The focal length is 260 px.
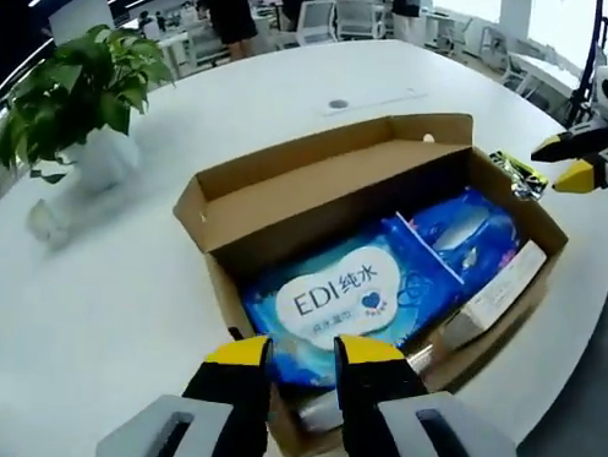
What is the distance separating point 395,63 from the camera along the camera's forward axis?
677 mm

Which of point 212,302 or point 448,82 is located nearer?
point 212,302

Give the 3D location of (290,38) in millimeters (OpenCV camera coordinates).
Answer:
(-139, -1902, 2092)

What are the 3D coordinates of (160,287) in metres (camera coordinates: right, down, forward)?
(-0.168, 0.070, 0.266)

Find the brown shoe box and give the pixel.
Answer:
[235, 287]

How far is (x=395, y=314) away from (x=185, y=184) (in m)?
0.346

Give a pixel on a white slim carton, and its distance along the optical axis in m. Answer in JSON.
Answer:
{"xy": [492, 299], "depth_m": 0.159}

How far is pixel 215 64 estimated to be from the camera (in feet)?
8.133

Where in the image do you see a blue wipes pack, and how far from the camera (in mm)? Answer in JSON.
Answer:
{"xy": [339, 299], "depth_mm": 209}

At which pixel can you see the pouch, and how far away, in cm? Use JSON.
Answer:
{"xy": [516, 170], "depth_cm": 32.9}

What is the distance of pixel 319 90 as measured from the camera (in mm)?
545

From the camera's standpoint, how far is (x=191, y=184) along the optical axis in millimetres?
258

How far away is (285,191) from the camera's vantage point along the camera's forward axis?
25.8 cm

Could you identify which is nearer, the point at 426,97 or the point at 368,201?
the point at 368,201

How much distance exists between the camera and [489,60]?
9.878 feet

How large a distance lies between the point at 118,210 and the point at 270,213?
0.327 meters

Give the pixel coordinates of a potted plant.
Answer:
(76, 91)

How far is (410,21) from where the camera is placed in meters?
2.462

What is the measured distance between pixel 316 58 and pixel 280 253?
0.787m

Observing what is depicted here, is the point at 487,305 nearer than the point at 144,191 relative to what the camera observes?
Yes

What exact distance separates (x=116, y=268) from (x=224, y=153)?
25.5cm

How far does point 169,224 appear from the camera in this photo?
324mm
